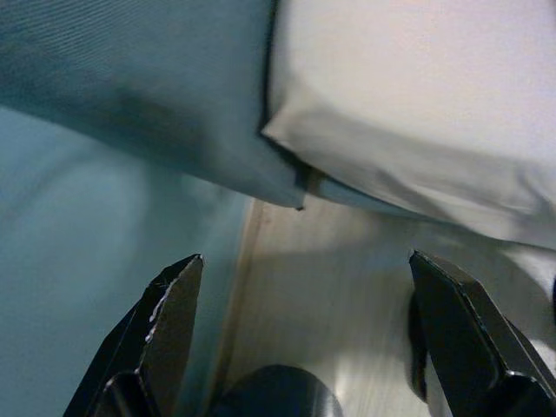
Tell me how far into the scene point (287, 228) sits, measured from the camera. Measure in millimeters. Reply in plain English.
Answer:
Looks like 703 millimetres.
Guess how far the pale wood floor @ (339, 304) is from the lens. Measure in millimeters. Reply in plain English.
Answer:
Maybe 663 millimetres.
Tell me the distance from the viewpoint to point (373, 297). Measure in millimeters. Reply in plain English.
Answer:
It's roughly 647 millimetres from the lens.
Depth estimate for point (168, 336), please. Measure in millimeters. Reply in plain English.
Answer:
85 millimetres from the camera.
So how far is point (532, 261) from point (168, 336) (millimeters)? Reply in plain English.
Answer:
Estimated: 659 millimetres.
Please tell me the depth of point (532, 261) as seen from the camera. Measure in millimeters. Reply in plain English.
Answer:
I'd say 575 millimetres.
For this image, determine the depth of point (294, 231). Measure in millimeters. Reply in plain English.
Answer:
Around 698 millimetres.
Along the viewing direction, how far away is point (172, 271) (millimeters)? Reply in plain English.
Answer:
96 millimetres, roughly.
